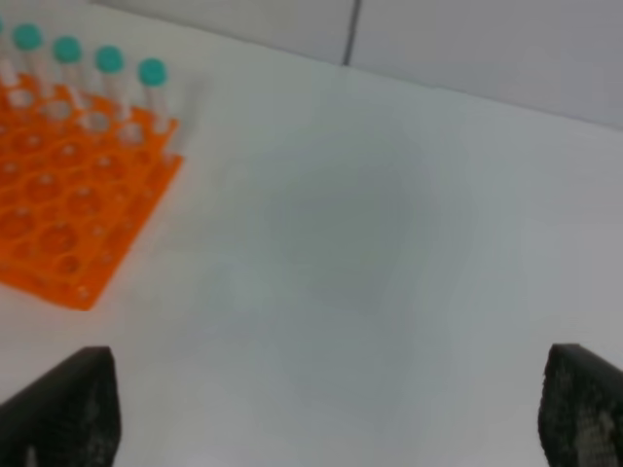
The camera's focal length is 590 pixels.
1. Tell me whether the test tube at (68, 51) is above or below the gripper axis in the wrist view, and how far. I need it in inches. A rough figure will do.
up: 1 in
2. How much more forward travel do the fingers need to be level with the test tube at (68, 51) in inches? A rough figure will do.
15 in
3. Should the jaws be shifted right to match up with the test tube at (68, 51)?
no
